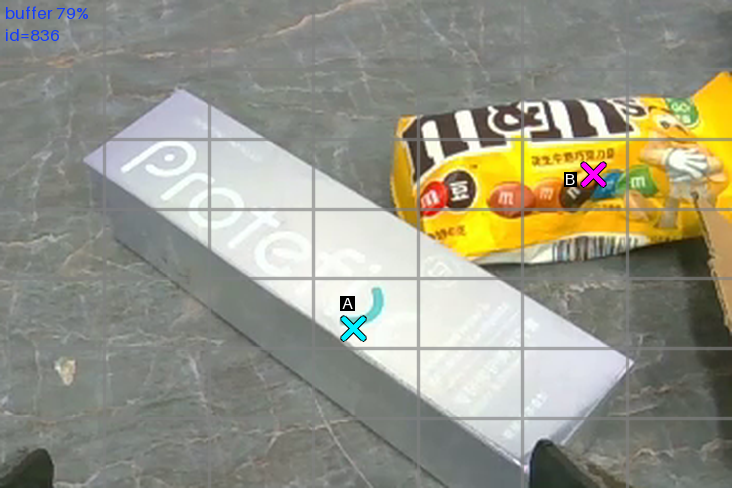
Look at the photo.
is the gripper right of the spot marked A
No.
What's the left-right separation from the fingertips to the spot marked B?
Right: 9.3 cm.
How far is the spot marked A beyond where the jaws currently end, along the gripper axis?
6.5 cm.
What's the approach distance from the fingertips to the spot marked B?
12.7 cm.
